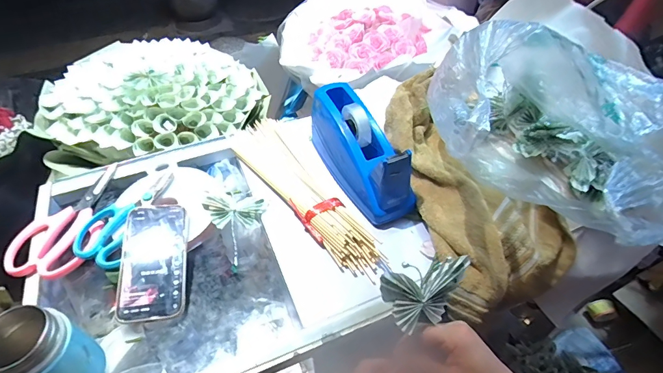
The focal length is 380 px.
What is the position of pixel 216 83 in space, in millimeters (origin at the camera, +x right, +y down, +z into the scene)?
(-269, -240, 897)

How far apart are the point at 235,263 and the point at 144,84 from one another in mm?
554

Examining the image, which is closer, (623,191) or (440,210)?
(623,191)

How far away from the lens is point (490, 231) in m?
0.477

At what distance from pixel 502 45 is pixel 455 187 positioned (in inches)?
7.37

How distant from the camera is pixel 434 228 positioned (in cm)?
49.9

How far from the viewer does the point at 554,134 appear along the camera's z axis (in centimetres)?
56.0

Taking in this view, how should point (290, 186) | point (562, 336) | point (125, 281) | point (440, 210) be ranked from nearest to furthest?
point (125, 281) → point (440, 210) → point (290, 186) → point (562, 336)

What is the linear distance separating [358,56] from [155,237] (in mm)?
645

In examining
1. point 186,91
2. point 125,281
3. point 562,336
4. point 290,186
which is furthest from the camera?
point 562,336

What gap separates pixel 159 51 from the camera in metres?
0.941

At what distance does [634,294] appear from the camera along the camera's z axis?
107.8 centimetres

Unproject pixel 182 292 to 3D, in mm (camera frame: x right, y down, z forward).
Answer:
(-174, 124, 449)

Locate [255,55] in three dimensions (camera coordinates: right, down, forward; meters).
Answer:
(-0.226, -0.387, 1.136)

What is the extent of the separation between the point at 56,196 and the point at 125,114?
0.891 ft

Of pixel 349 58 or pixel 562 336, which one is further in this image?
pixel 562 336

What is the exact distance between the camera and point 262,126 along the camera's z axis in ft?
2.262

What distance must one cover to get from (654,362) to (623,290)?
26.9 cm

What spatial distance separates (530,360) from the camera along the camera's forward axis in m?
0.734

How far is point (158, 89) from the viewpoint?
0.839 metres

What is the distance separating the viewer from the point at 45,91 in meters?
0.876

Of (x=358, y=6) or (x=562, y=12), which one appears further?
(x=358, y=6)

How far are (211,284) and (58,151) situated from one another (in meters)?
0.542
